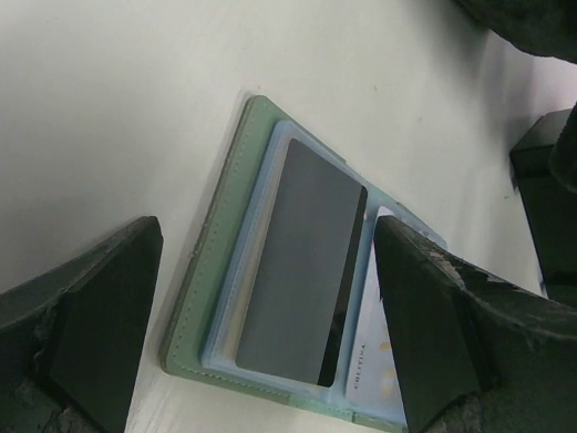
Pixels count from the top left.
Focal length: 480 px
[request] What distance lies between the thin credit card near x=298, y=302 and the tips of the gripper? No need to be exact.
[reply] 5 cm
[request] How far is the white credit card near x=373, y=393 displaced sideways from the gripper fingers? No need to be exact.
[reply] right: 5 cm
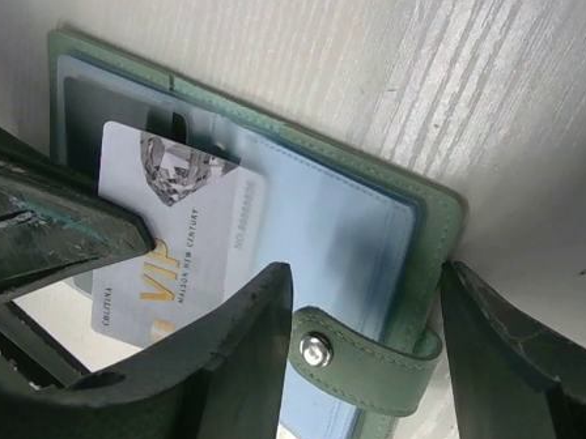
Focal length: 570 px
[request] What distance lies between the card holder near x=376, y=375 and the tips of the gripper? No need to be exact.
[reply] 3 cm
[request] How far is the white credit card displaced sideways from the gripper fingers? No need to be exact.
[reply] left: 5 cm
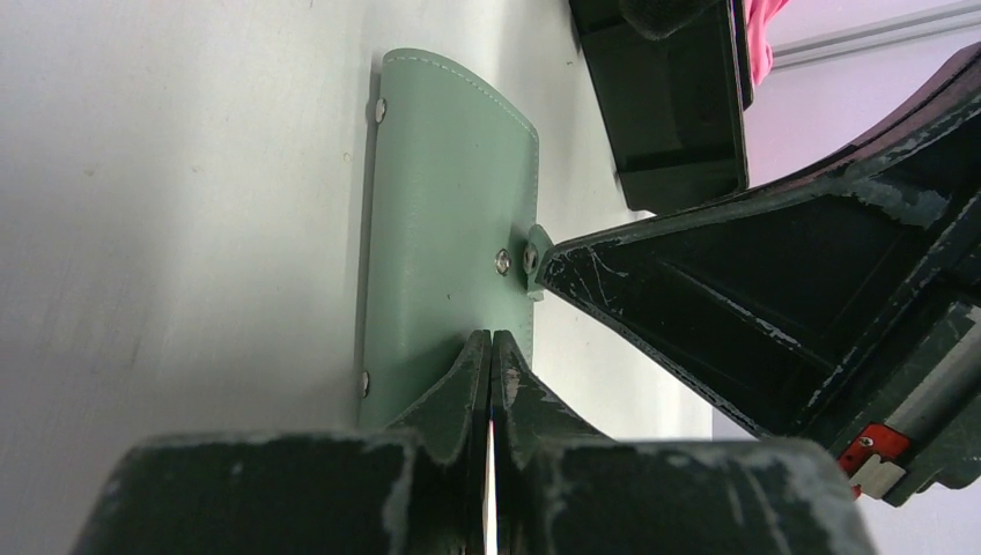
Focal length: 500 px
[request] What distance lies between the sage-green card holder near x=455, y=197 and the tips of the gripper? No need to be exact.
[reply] 4 cm
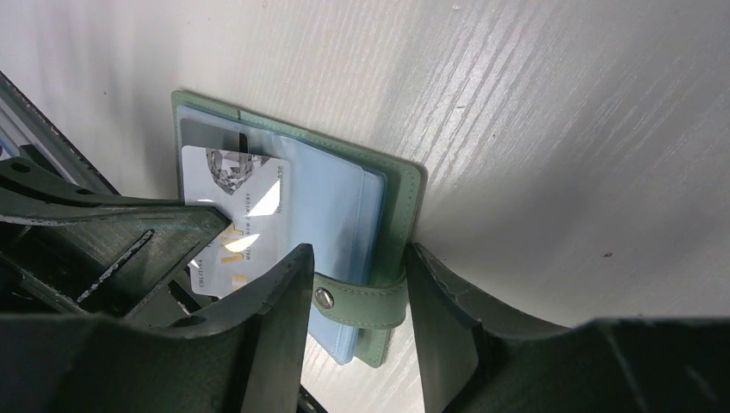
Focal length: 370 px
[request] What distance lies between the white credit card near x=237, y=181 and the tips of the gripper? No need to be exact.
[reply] 7 cm
